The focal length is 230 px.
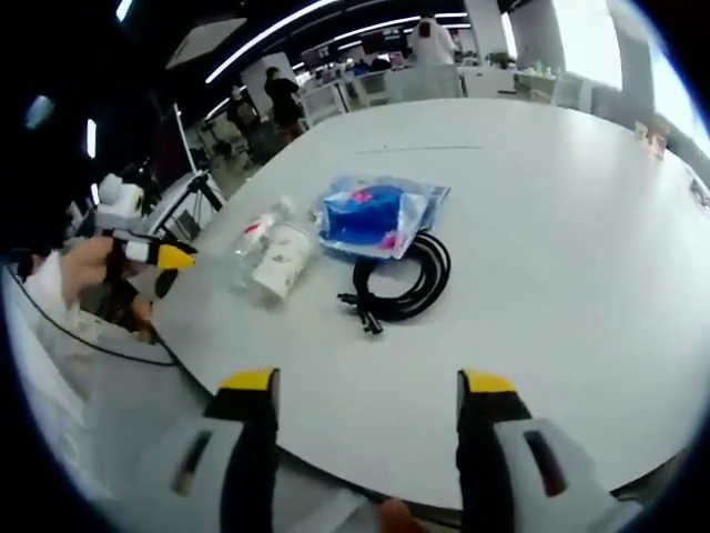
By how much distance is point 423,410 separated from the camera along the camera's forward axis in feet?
0.543

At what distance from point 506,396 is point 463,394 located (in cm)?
1.9

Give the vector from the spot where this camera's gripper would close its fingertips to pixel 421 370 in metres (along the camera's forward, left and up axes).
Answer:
(0.061, -0.038, -0.033)

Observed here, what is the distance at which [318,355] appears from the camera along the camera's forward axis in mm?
227

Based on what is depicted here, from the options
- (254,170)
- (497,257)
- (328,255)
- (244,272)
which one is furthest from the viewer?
(254,170)

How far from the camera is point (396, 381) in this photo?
0.189 meters

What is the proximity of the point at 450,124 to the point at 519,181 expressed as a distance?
344mm

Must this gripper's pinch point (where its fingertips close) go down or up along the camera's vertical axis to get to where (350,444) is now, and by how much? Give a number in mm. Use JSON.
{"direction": "down", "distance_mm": 97}

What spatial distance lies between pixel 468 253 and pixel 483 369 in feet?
0.437

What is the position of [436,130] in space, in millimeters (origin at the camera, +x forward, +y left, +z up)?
(517, -189, 371)

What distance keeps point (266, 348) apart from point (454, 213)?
300mm

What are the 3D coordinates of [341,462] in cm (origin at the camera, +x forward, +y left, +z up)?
(15.1, 2.1, -16.8)

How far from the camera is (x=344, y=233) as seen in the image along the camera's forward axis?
0.308 m

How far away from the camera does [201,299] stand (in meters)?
0.361

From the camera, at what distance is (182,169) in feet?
1.594

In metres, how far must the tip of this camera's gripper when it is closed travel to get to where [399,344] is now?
0.087

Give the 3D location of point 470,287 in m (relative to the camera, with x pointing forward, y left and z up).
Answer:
(0.224, -0.110, -0.017)

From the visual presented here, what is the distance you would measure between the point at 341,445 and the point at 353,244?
22.6 cm

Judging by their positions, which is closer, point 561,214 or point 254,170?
point 561,214

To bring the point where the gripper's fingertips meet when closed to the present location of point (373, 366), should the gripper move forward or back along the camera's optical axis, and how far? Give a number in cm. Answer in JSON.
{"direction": "forward", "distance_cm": 7.7}

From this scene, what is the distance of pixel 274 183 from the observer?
1.926 ft

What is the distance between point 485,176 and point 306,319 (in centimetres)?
35.7

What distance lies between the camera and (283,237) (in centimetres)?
27.7

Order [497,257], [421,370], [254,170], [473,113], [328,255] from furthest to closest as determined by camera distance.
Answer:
[254,170]
[473,113]
[328,255]
[497,257]
[421,370]

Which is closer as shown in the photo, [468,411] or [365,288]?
[468,411]

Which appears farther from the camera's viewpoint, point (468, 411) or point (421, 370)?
point (421, 370)

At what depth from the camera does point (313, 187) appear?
480mm
